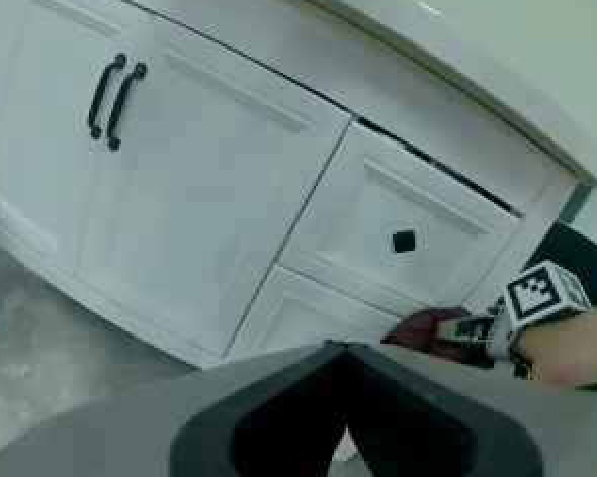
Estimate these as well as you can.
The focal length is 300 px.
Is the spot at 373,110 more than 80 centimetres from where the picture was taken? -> no
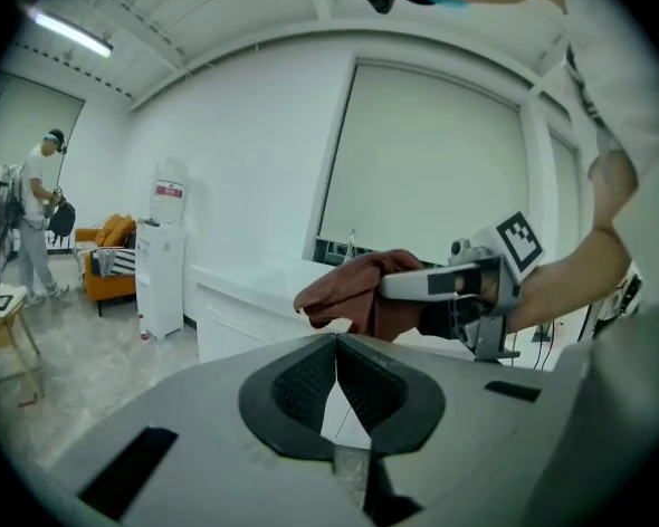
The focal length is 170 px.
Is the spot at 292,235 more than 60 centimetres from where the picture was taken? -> yes
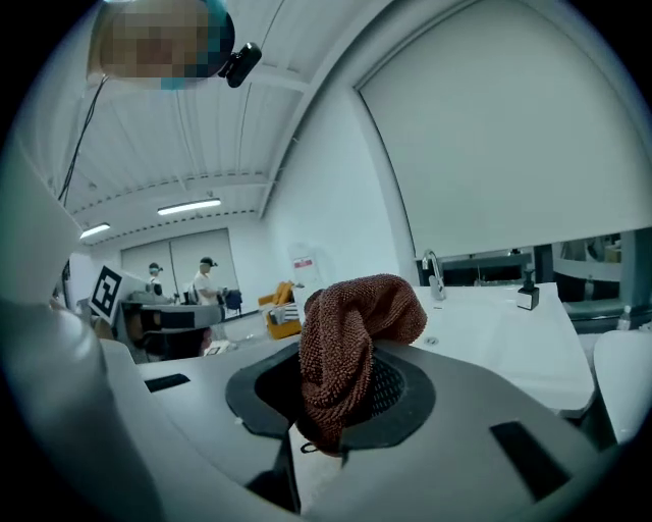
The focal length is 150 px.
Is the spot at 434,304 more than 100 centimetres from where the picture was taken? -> no
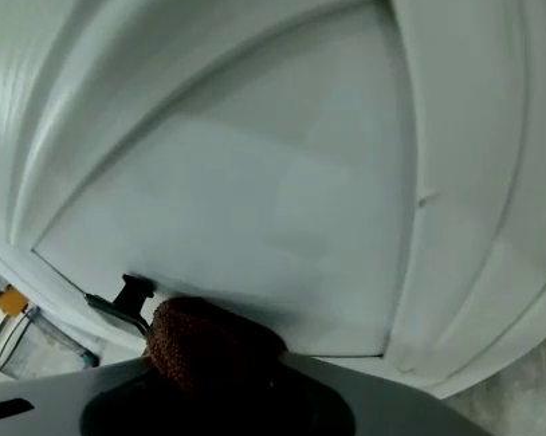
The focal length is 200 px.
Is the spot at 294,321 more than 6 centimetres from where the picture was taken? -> yes
